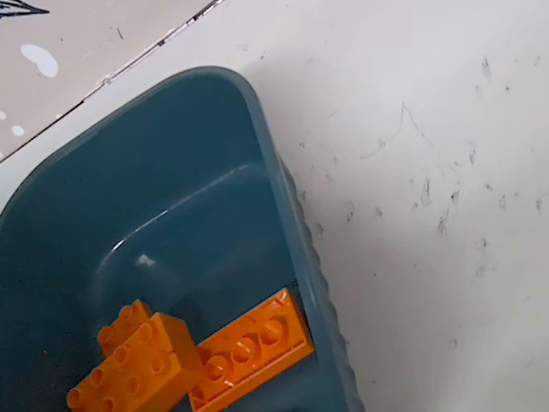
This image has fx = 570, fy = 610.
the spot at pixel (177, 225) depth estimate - 0.352 m
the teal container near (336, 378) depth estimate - 0.184 m
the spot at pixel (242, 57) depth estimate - 0.412 m
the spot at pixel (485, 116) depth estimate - 0.289 m
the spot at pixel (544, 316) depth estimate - 0.222 m
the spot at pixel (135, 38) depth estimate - 0.507 m
